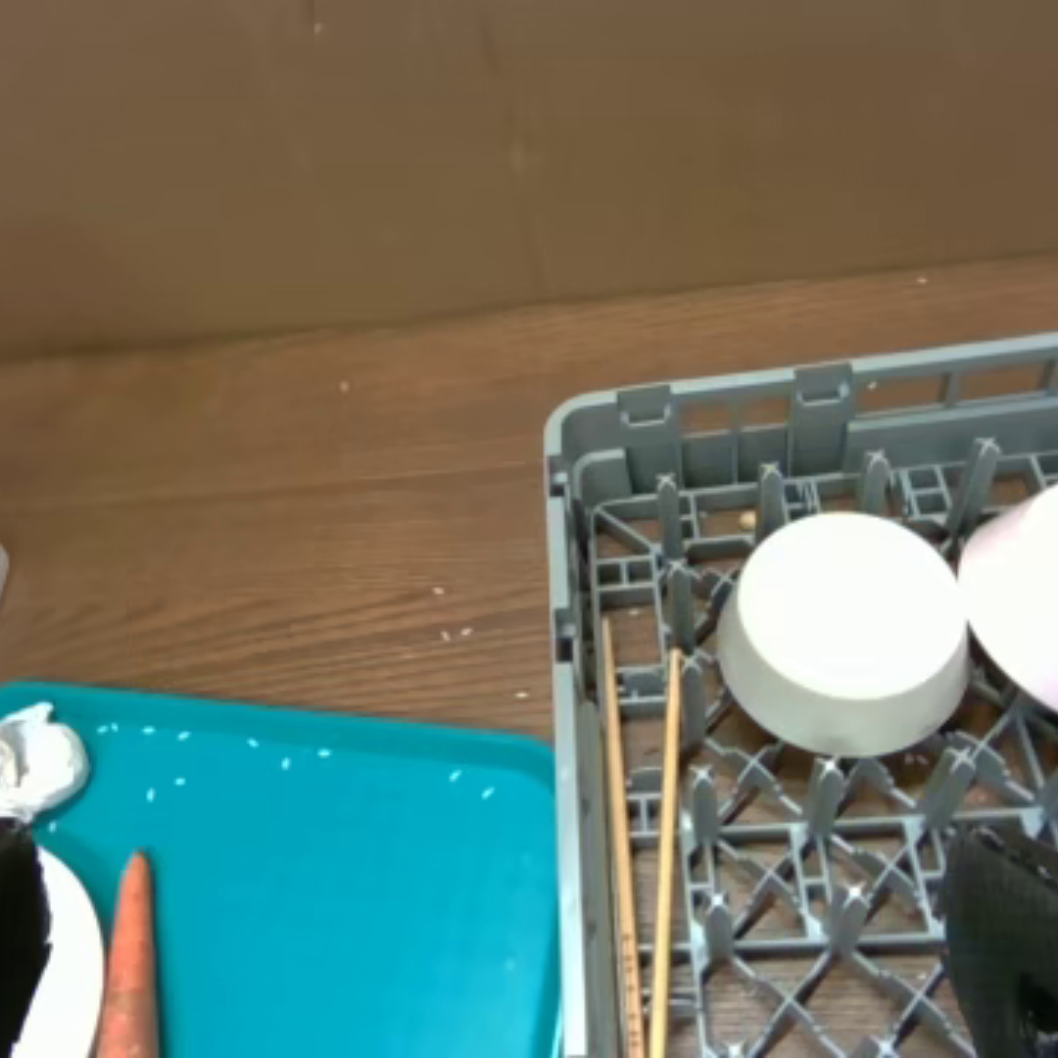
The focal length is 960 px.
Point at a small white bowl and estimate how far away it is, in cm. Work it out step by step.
Position in the image: (844, 618)
Opposite edges: (718, 634), (965, 634)
Size in the image = 965 − 718 = 247 px
Real size ≈ 10.7 cm
Distance = focal length × real size / size in the image = 960 × 10.7 / 247 = 41.6 cm
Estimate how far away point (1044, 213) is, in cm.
63.4
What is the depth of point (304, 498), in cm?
66.7
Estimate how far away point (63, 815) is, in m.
0.555
